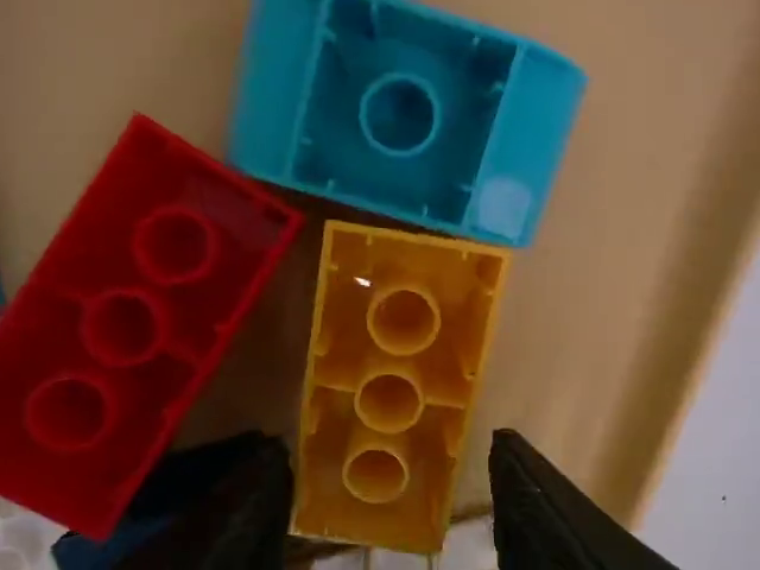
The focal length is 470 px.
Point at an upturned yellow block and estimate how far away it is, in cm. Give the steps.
Position in the image: (390, 401)
Edges: (307, 376), (473, 402)
Apparent size = √((473 - 307)² + (402 - 376)²) = 168 px
Actual size ≈ 3.2 cm
Distance from the camera = focal length × actual size / apparent size = 470 × 3.2 / 168 = 9.0 cm
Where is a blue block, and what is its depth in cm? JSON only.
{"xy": [399, 115], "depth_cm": 8.2}
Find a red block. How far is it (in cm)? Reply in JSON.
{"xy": [122, 321], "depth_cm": 7.9}
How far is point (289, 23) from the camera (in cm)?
7.8
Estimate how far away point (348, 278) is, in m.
0.09
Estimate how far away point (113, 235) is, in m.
0.08
